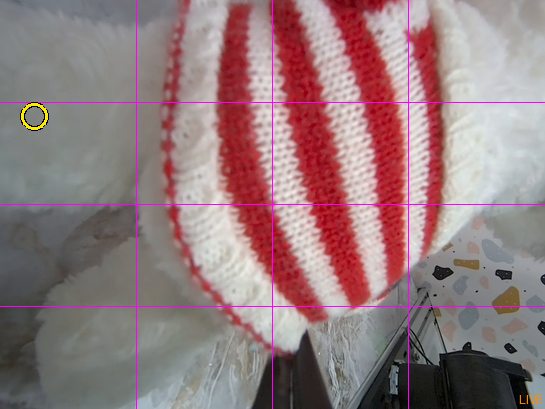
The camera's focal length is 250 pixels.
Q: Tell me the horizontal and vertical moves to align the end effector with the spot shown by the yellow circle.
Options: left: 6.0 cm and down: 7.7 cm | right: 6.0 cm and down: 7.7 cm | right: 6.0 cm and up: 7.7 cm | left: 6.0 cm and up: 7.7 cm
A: left: 6.0 cm and up: 7.7 cm
